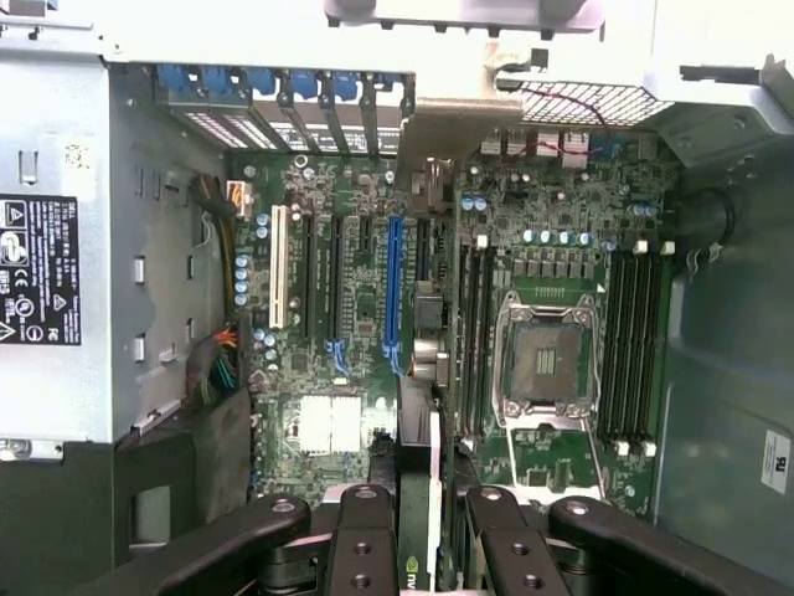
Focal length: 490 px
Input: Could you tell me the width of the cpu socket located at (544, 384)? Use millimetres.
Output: Probably around 76 mm.
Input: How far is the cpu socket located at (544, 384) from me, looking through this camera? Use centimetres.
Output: Depth: 36.3 cm.
